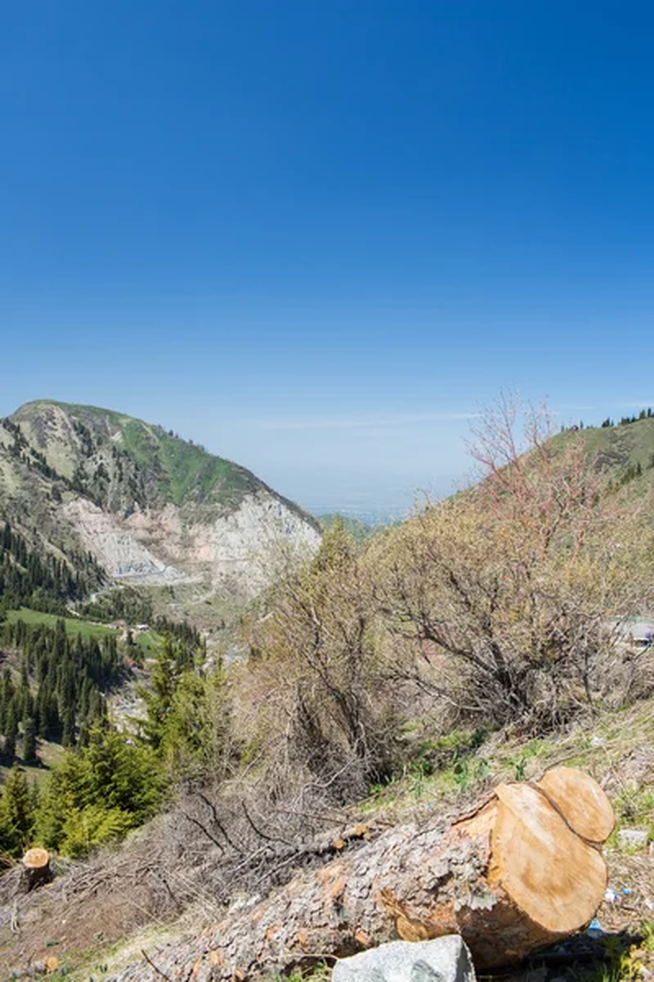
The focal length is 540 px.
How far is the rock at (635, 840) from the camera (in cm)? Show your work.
Edge pixels: (617, 838), (648, 838)
Physical size ≈ 29.9 cm
Size in pixels = 648 − 617 = 31 px
Depth = focal length × physical size ÷ size in pixels = 540 × 29.9 ÷ 31 = 520.8 cm
